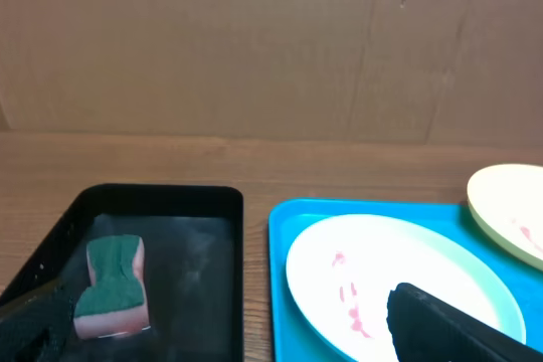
> If the gripper moved right, as seen from its wrist camera, would that carry it toward the dark green sponge?
No
> A card covers exactly one half of the image, left or right. Which half must it be if the dark green sponge is showing?
Right
